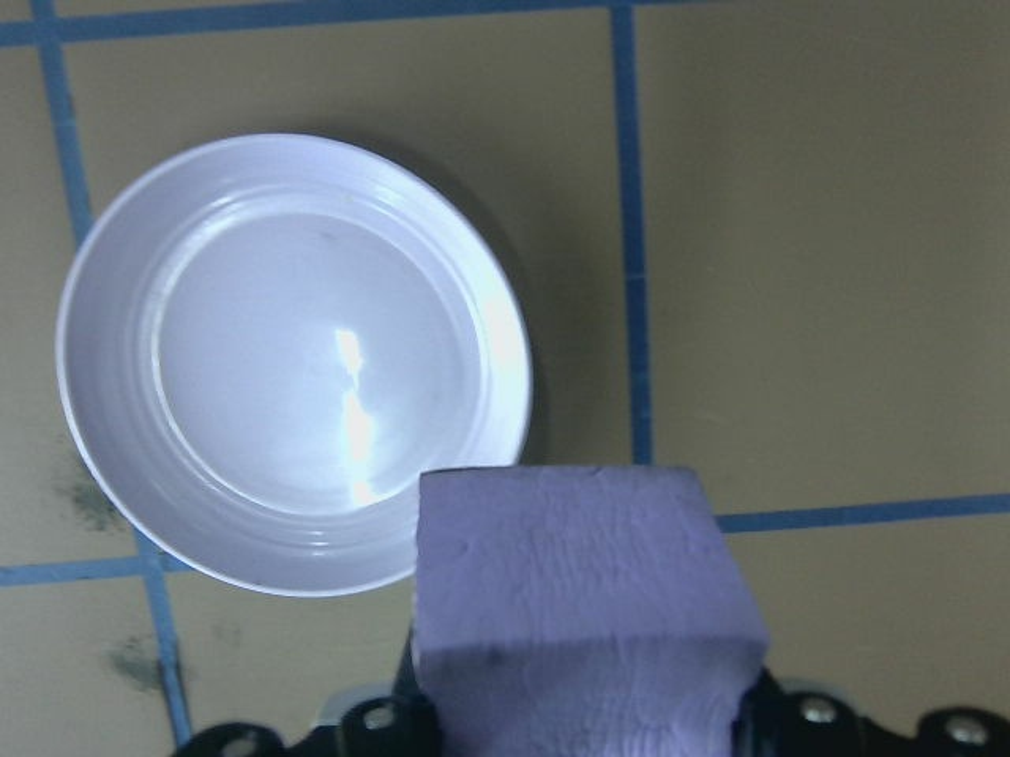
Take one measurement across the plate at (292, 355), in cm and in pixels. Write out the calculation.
Physical span ≈ 18.9 cm
Edges: (133, 523), (442, 197)
Span in pixels = √((442 − 133)² + (523 − 197)²) = 449 px
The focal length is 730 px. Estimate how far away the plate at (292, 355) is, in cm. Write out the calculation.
Depth = focal length × physical span ÷ span in pixels = 730 × 18.9 ÷ 449 = 30.7 cm
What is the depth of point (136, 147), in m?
0.311
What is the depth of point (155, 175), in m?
0.287
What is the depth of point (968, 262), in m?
0.327
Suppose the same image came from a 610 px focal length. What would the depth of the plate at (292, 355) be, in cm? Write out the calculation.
Depth = focal length × physical span ÷ span in pixels = 610 × 18.9 ÷ 449 = 25.7 cm
